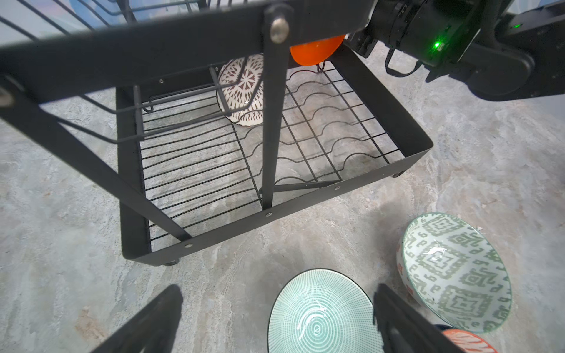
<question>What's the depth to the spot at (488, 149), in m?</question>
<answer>It's about 0.377 m away.</answer>
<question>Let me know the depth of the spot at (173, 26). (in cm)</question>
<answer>The depth is 6.7 cm.</answer>
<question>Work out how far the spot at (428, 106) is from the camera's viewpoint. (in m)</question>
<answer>Looks like 0.421 m.</answer>
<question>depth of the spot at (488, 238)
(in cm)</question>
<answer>About 30.0 cm from the camera.</answer>
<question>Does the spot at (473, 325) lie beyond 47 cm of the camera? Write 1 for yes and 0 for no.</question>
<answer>0</answer>
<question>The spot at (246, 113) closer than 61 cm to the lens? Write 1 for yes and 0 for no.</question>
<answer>1</answer>
